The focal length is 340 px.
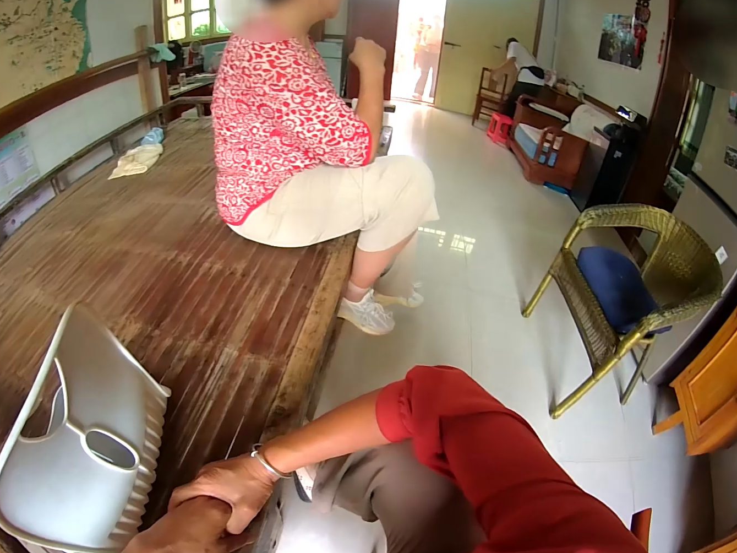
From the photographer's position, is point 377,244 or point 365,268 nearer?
point 377,244

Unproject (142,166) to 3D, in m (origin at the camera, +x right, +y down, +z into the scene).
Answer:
(-0.893, -0.460, 1.084)

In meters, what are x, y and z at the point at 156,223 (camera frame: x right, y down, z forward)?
(-0.604, -0.159, 0.825)

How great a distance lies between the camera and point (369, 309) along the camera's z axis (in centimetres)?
93.5

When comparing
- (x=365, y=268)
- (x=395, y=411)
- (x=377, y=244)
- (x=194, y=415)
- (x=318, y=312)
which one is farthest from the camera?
(x=365, y=268)

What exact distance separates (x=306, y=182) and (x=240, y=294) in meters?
0.269

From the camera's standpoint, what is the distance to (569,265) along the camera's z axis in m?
1.210

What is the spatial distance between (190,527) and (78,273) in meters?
0.764

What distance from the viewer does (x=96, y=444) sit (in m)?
0.313

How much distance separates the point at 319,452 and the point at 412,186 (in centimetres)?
51.1

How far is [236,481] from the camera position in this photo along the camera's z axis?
11.82 inches

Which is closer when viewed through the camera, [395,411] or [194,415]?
[395,411]

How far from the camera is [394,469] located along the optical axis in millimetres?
305

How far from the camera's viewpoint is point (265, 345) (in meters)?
0.572

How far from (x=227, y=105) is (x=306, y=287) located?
1.376 feet

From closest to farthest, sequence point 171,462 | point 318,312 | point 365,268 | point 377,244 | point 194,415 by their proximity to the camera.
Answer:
1. point 171,462
2. point 194,415
3. point 318,312
4. point 377,244
5. point 365,268

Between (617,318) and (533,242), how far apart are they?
1.359m

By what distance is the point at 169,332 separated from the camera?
559 mm

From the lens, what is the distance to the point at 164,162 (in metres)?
1.140

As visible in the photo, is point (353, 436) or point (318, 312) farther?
point (318, 312)

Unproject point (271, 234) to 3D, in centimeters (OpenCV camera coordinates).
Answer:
(-21.4, -9.5, 72.3)

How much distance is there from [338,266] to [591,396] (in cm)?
121.9

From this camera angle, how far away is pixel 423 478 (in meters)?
0.285
